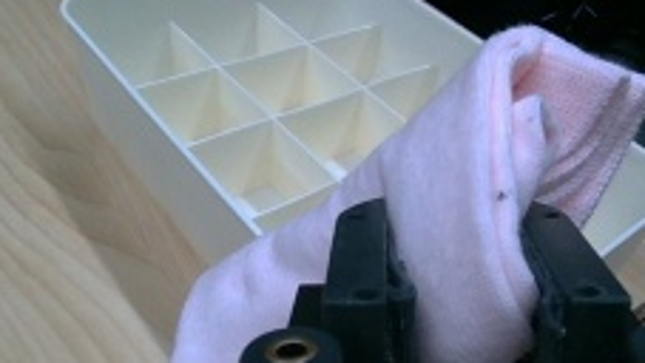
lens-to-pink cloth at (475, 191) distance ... 3.1 in
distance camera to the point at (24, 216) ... 13.2 in
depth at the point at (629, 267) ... 13.4 in
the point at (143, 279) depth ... 12.2 in
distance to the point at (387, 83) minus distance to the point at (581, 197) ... 11.0 in
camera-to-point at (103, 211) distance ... 13.5 in
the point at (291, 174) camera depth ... 13.2 in
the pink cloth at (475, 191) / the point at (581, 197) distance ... 1.1 in
